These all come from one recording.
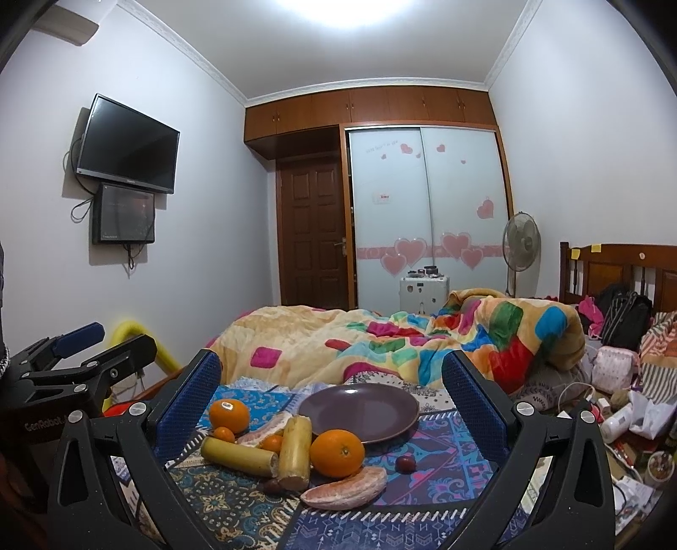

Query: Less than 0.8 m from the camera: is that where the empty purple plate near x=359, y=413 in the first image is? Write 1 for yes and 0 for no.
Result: 1
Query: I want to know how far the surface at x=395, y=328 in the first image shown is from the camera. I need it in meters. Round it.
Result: About 1.1 m
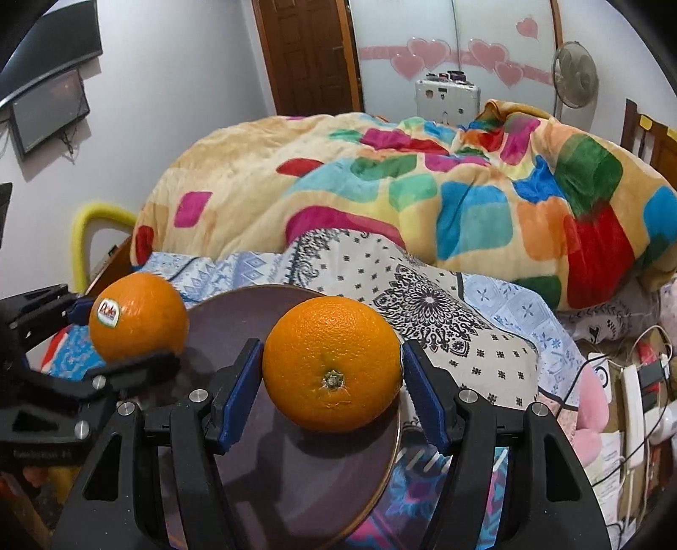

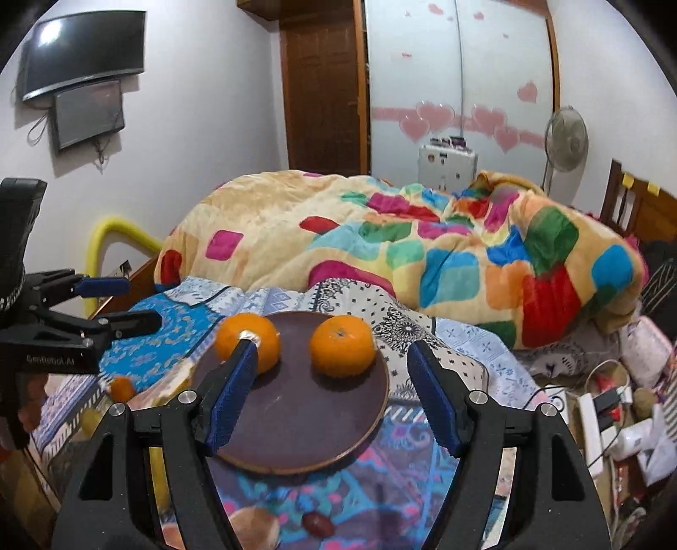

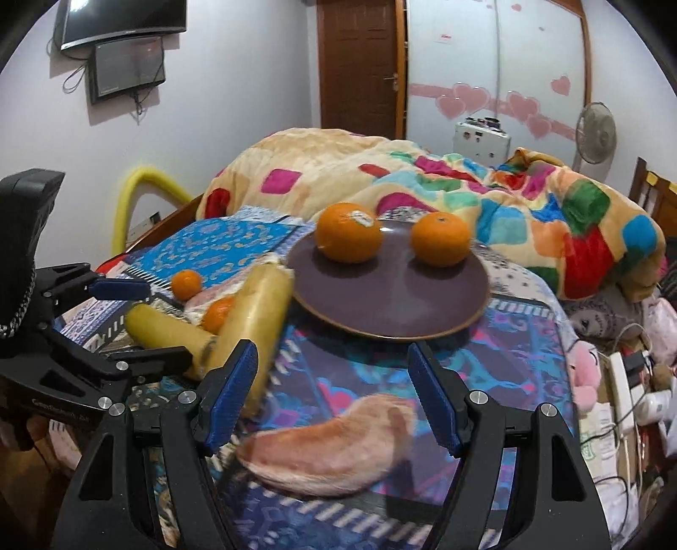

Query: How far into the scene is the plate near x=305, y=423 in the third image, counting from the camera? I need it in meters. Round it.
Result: About 0.2 m
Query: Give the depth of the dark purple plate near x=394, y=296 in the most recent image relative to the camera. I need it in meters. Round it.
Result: About 0.2 m
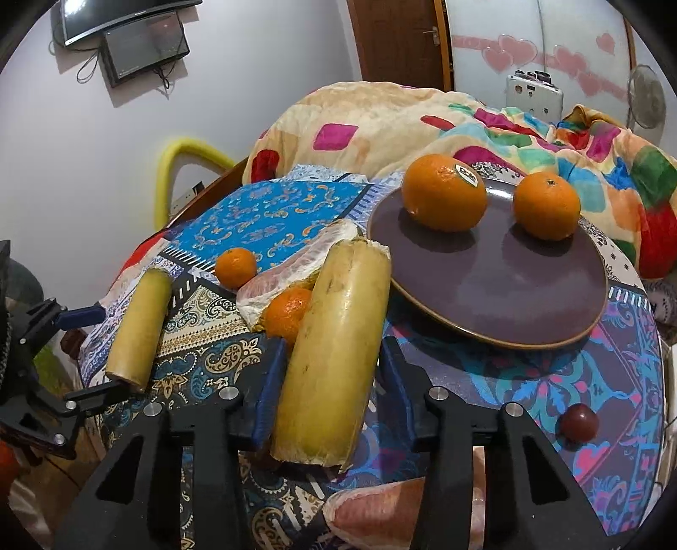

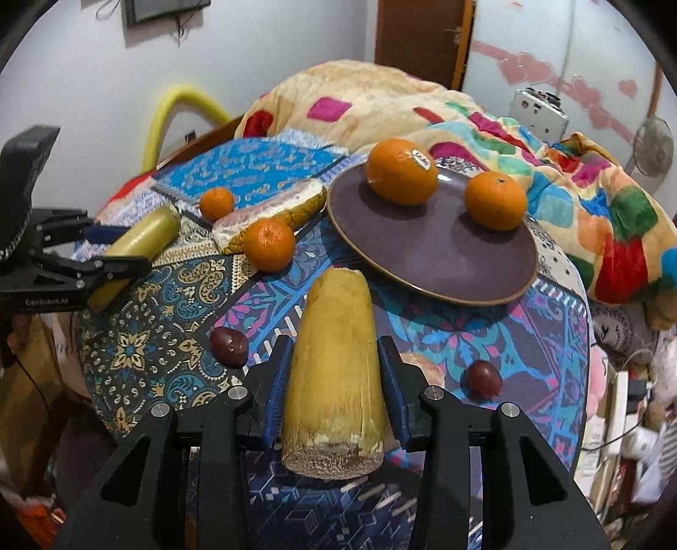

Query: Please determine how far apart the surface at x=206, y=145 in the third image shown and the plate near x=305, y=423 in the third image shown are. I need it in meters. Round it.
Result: About 1.9 m
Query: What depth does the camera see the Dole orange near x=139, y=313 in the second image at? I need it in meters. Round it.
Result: About 0.1 m
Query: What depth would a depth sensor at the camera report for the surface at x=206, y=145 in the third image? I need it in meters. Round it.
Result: About 1.5 m
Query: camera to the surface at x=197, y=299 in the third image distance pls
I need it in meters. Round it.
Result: About 0.4 m
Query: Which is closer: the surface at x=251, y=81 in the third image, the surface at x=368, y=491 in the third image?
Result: The surface at x=368, y=491 in the third image
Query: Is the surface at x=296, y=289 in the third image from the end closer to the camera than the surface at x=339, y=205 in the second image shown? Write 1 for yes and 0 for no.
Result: 1
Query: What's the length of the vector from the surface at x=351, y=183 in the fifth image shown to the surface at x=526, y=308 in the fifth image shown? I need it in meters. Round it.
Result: About 0.2 m
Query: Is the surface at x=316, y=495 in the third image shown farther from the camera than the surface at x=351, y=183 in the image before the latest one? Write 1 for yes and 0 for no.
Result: 0
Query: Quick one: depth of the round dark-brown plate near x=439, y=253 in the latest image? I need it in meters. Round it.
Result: About 0.2 m
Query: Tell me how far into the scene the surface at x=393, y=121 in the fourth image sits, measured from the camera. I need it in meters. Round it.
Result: About 2.2 m
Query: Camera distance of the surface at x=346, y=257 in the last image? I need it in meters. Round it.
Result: About 0.2 m
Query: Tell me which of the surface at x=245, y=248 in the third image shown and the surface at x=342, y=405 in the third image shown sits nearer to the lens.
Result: The surface at x=342, y=405 in the third image shown
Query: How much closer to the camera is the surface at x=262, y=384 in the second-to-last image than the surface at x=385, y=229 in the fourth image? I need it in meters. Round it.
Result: 0.2 m
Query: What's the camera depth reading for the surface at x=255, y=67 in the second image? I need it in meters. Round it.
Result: About 1.8 m
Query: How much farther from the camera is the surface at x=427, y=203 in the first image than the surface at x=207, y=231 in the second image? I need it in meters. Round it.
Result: 1.7 m
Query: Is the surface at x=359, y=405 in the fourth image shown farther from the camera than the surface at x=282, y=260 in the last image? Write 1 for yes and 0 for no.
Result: 0
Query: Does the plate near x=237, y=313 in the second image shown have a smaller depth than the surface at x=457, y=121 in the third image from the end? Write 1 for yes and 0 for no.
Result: 1
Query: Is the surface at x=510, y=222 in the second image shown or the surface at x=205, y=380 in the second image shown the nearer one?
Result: The surface at x=205, y=380 in the second image shown
